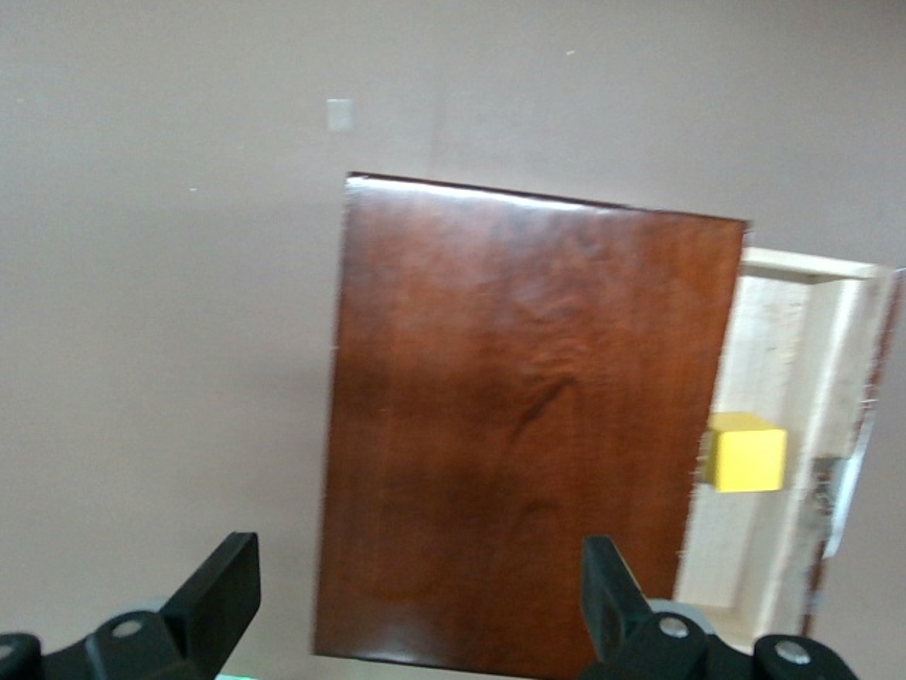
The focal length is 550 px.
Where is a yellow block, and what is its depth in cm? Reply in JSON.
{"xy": [746, 455], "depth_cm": 41.3}
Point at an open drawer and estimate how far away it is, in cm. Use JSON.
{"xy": [786, 354], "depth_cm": 45.0}
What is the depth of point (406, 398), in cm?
36.6
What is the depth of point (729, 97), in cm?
52.9
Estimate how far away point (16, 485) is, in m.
0.600
